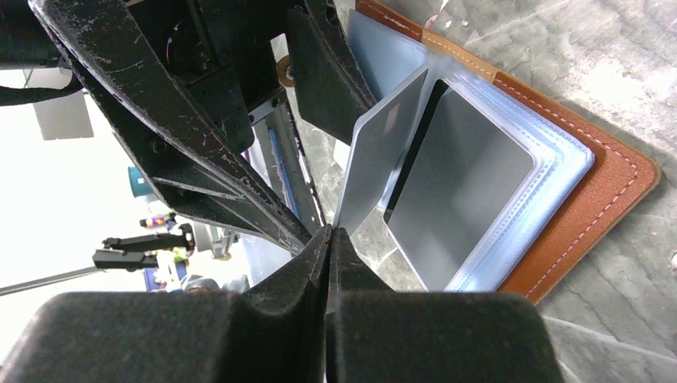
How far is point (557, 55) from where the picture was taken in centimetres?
10.6

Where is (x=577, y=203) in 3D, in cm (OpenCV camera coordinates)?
(7.1, 0.4, 10.4)

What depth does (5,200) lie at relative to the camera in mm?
2296

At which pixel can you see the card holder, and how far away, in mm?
[582, 231], 105 mm

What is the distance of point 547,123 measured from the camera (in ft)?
0.36

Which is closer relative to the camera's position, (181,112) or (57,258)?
(181,112)

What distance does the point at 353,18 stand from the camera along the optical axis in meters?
0.18

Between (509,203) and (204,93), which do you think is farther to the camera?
(204,93)

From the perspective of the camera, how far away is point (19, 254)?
228.7 cm

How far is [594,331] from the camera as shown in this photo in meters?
0.11

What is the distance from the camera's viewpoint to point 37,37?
0.525ft

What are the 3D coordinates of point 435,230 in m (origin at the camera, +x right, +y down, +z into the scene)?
(0.041, 0.019, 0.158)

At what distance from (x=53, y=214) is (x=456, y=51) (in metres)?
3.06

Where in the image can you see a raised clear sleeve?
(371, 159)

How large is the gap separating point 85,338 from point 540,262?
0.13 m

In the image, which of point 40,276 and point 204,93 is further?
point 40,276

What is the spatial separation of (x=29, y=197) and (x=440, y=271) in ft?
10.17

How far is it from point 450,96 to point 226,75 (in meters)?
0.10

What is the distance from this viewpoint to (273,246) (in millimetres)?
496
